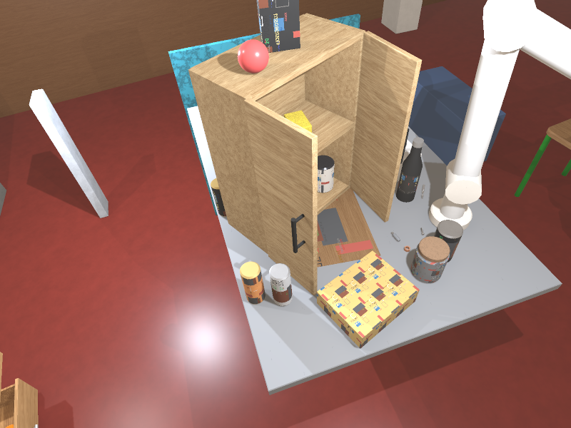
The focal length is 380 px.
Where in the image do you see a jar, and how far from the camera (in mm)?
(430,259), 984 mm

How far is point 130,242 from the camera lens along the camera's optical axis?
7.155 ft

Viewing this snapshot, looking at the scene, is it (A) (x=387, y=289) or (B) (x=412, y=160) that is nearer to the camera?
(A) (x=387, y=289)

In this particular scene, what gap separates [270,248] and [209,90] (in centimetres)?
46.8

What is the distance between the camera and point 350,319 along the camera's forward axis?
0.934 m

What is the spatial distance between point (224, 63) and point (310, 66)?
0.196m

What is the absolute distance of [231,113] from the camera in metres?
0.833

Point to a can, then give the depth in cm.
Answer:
(280,284), 95.1 cm

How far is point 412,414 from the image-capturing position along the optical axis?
4.910 feet

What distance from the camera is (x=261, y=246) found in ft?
3.799

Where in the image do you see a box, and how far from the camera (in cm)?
(366, 297), 97.1 cm

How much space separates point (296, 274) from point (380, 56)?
0.601 meters

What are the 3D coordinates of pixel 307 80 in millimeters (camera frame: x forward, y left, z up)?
(1164, -69, 406)

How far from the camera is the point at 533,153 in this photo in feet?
8.153

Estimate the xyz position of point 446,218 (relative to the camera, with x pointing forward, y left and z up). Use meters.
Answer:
(1.165, -0.492, -0.014)

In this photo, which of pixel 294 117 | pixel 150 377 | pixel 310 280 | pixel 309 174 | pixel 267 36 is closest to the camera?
pixel 309 174

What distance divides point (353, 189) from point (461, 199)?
35.3 cm

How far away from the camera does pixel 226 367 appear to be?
1664 mm

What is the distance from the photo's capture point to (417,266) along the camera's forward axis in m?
1.034
